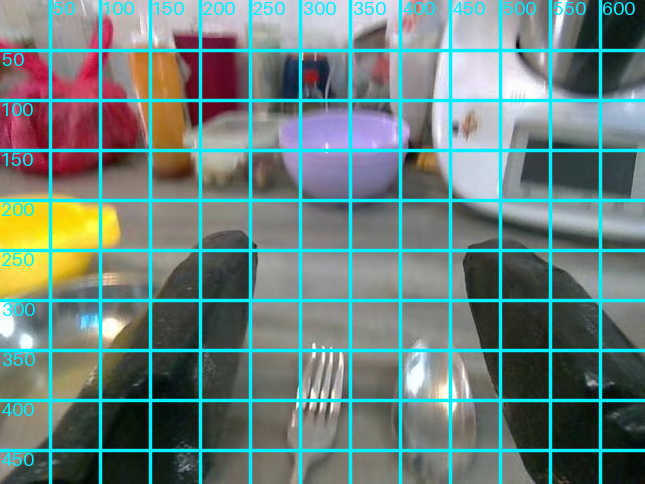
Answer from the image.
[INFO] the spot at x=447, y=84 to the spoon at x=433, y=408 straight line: 14.0 in
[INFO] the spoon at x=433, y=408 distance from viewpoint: 7.8 in
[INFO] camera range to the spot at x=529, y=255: 3.4 in
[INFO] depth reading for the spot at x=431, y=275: 13.0 in
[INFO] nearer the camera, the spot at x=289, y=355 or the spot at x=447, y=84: the spot at x=289, y=355
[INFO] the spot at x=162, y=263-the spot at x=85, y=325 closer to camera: the spot at x=85, y=325
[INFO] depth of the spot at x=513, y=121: 16.0 in
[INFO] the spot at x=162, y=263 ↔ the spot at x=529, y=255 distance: 12.2 in
